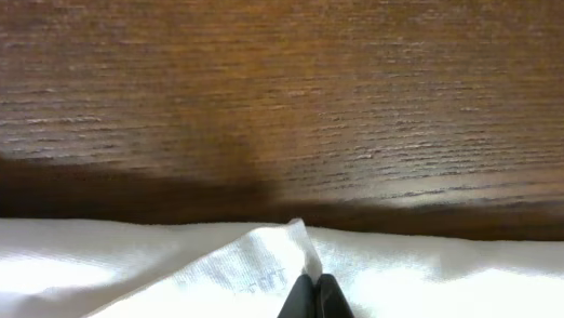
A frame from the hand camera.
Prompt: Determine how far the end effector tips are from the white fabric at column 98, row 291.
Response: 6.3 cm

